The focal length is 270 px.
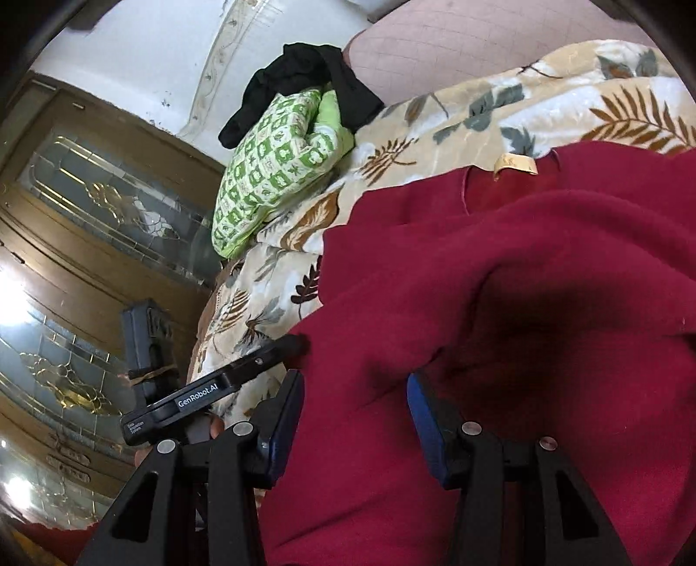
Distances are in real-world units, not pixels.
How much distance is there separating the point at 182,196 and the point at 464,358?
1.255 m

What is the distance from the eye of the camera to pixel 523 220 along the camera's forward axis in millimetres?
138

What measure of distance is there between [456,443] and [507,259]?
0.107m

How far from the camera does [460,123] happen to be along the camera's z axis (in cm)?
23.6

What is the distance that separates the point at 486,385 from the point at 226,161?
1.338 m

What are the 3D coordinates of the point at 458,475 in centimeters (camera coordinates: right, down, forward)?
(3.2, 4.9, 6.4)

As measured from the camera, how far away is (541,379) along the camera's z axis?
0.371ft

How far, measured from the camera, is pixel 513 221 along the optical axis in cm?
14.3

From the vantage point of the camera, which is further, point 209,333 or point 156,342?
point 209,333

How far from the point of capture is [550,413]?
0.331 ft

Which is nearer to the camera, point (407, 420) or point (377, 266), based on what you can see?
point (407, 420)

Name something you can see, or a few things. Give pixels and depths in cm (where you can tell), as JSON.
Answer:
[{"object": "green patterned pillow", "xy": [279, 161], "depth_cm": 42.5}, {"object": "yellow neck label", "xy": [516, 164], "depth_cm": 16.9}, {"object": "black cloth", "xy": [305, 74]}]

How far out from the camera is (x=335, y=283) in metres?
0.243

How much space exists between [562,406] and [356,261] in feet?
0.625

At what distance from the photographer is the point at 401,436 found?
0.158 m

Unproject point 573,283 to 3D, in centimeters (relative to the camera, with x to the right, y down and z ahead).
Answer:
(11.8, -1.4, 10.6)

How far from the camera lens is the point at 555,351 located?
0.112 metres
